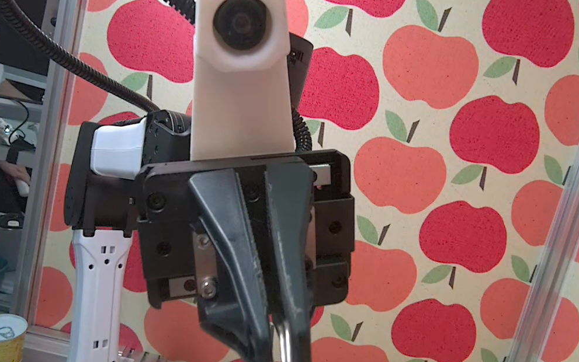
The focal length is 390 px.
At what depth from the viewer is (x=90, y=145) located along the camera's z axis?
461 mm

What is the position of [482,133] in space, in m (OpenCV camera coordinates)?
(0.386, -0.089, 0.785)

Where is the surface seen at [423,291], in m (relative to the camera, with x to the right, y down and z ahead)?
(0.282, 0.216, 0.833)

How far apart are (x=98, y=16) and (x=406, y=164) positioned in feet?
2.132

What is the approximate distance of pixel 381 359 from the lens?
0.854m

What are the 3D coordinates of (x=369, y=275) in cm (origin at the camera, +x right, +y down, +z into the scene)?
(16.6, 18.1, 82.1)

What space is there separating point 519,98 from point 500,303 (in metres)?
0.404

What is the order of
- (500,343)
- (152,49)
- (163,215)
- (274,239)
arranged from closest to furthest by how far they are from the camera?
1. (274,239)
2. (163,215)
3. (152,49)
4. (500,343)

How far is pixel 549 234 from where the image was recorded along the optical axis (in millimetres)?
828

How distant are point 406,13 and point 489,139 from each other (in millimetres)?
287

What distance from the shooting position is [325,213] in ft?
0.629

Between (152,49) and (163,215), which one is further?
(152,49)

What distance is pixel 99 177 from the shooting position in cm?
47.8

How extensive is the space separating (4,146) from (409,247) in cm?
88.1

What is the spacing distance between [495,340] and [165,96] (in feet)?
2.762

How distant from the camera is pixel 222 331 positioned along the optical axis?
6.04 inches

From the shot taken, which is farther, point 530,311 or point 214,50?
point 530,311

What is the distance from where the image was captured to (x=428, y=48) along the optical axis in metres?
0.751

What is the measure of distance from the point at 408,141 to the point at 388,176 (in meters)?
0.075

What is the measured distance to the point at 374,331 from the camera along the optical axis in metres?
0.842

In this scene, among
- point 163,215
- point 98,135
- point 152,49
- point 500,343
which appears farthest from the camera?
point 500,343

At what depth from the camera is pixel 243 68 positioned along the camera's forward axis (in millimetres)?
160

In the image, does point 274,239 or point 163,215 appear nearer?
point 274,239
